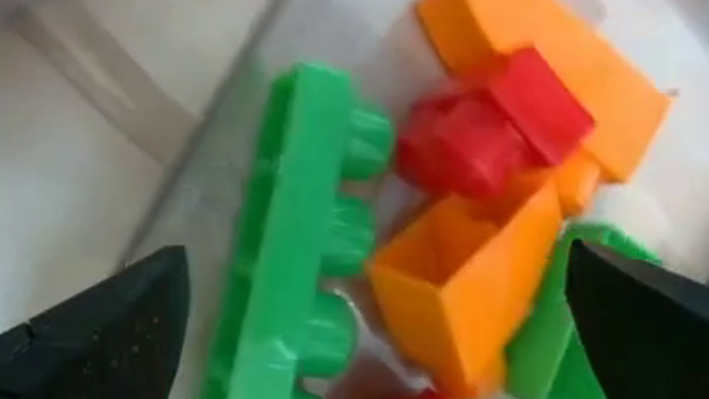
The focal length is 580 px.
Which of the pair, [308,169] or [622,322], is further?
[308,169]

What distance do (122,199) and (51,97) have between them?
0.131ft

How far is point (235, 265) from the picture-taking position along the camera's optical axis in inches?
7.18

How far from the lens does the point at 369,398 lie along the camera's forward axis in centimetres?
21.2

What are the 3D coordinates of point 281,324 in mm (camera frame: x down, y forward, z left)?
(36, 170, 21)

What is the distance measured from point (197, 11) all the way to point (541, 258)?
5.62 inches

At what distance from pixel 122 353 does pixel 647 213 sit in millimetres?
238

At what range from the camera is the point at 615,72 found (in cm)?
21.6

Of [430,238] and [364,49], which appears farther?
[364,49]

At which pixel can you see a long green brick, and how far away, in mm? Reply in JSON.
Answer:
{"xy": [287, 288], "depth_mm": 171}

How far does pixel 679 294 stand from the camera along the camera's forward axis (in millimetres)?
83

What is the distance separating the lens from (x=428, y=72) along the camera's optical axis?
0.23 meters

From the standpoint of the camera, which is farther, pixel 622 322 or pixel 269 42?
pixel 269 42

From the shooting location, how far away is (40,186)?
183mm

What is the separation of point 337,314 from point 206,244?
53 mm

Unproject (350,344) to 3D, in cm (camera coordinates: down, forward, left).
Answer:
(4.4, 17.9, 0.1)

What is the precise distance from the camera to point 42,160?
0.18m

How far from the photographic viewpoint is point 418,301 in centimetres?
17.7
